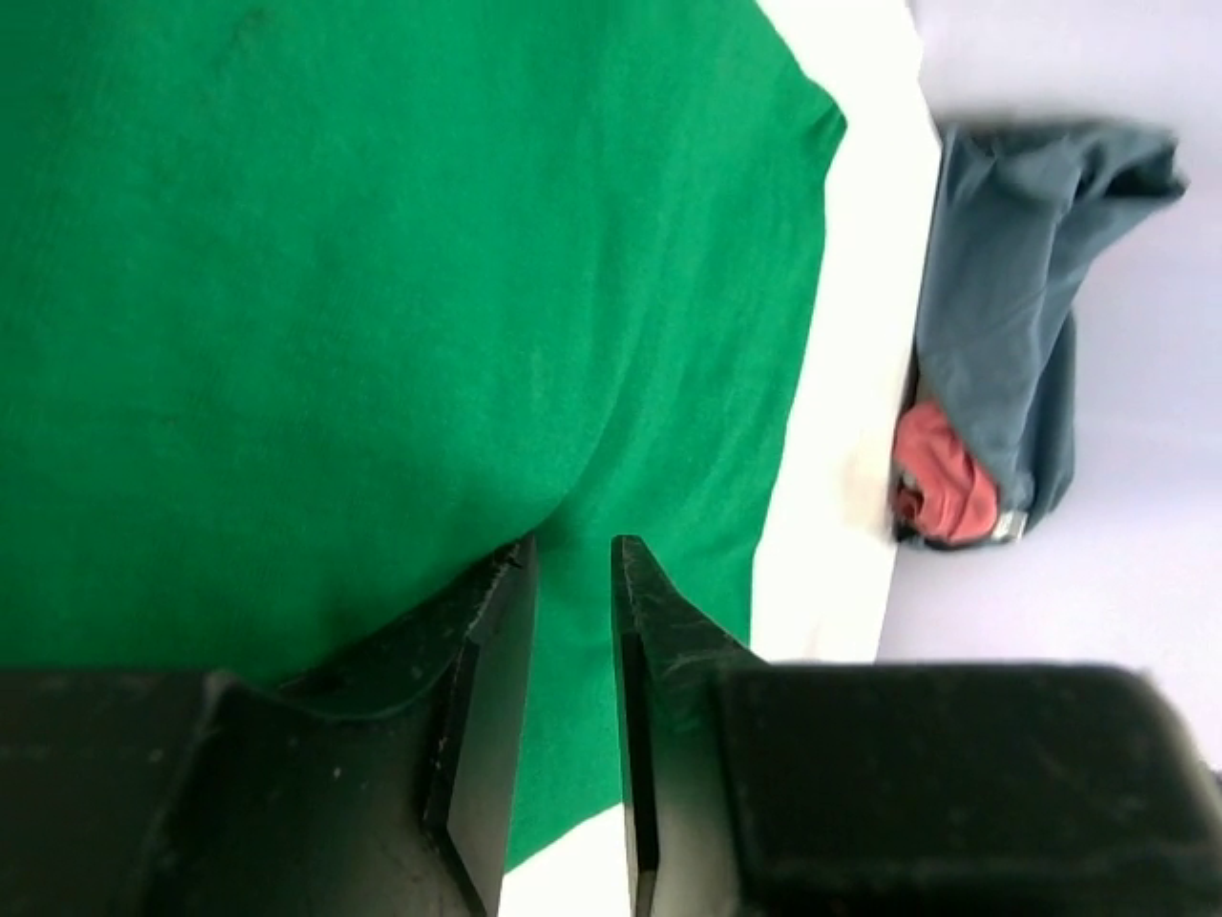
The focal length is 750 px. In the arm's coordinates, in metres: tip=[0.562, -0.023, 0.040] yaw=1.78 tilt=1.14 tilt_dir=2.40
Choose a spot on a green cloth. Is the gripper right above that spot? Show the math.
Green cloth: pixel (384, 287)
Where the gripper would land: (519, 537)
Error right in the image: about -0.032 m
Error up in the image: about 0.054 m
Image right, in the arm's axes = (cos(yaw), sin(yaw)) = (cos(1.78), sin(1.78)) = (-0.208, 0.978)
Image up, in the arm's axes = (-sin(yaw), cos(yaw)) = (-0.978, -0.208)
Move = error right * image right + error up * image up = -0.032 * (-0.208, 0.978) + 0.054 * (-0.978, -0.208) = (-0.046, -0.043) m
Target = tip + move = (0.562, -0.023) + (-0.046, -0.043) = (0.516, -0.066) m
Distance to move = sqrt((-0.046)^2 + (-0.043)^2) = 0.063 m
Lined up (within 0.02 m)? 0.063 >= 0.02, so no
